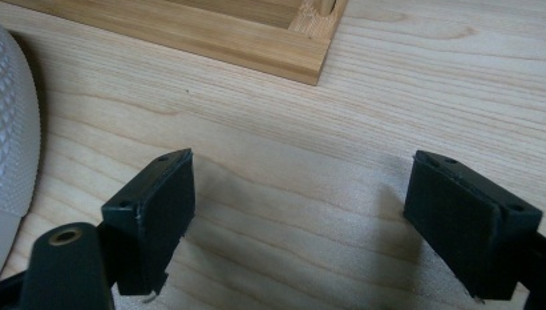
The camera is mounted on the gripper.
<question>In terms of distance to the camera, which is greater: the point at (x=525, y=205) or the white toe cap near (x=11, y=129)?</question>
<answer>The white toe cap near (x=11, y=129).</answer>
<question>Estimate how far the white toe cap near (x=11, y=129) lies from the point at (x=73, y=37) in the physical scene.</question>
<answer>Estimated: 6.8 cm.</answer>
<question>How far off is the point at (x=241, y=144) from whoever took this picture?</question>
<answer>It's about 11.5 cm away.</answer>
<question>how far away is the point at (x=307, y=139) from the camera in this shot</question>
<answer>The point at (x=307, y=139) sits about 11.7 cm away.</answer>
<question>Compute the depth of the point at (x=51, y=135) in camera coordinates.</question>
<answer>It's roughly 11.7 cm from the lens.</answer>
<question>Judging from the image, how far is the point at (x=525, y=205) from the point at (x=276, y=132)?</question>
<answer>8.0 cm or so.</answer>
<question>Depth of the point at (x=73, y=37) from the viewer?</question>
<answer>It's about 14.4 cm away.</answer>
